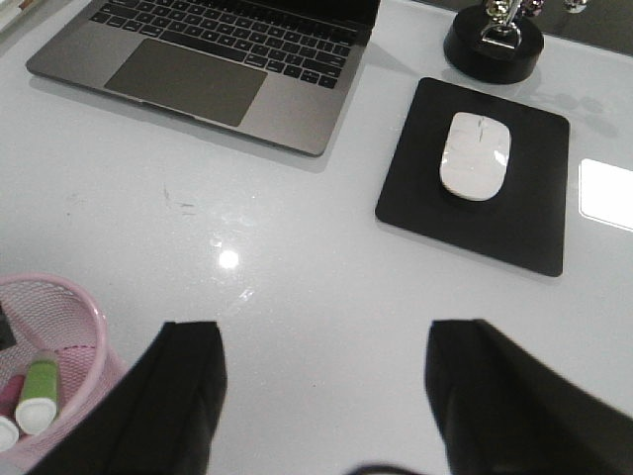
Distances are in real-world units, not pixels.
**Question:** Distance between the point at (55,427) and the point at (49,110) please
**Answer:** Roughly 13.2 inches

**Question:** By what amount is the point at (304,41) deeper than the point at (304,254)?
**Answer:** Roughly 5.5 inches

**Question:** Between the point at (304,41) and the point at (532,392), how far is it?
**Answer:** Roughly 20.2 inches

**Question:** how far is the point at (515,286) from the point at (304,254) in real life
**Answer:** Roughly 6.9 inches

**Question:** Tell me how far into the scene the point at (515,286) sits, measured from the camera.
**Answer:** Roughly 15.7 inches

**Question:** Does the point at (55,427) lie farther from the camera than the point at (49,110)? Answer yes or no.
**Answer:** No

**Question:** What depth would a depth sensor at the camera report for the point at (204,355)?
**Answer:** Roughly 3.9 inches

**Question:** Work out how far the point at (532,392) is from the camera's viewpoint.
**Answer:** Roughly 3.2 inches

